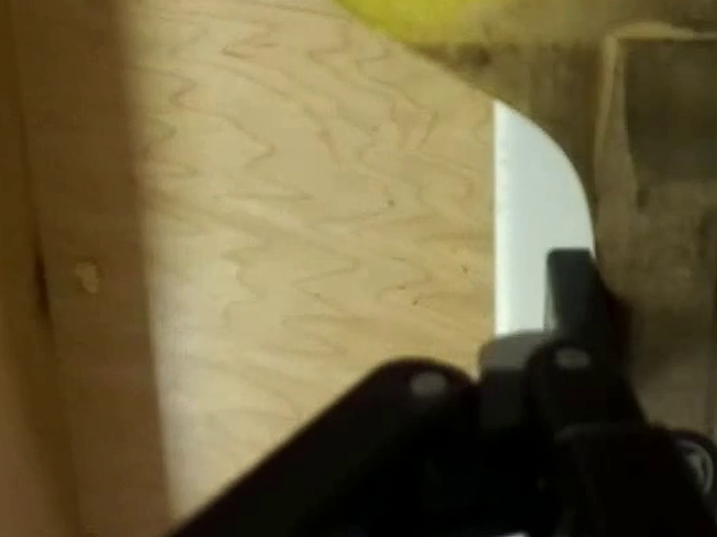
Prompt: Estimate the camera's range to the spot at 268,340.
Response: 430 mm

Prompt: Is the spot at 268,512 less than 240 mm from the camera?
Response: Yes

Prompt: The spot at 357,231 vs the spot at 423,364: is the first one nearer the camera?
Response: No

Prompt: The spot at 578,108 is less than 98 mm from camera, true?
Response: No

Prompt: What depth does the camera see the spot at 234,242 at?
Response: 414 mm

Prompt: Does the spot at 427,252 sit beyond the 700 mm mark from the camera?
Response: No

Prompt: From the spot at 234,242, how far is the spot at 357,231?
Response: 51 mm

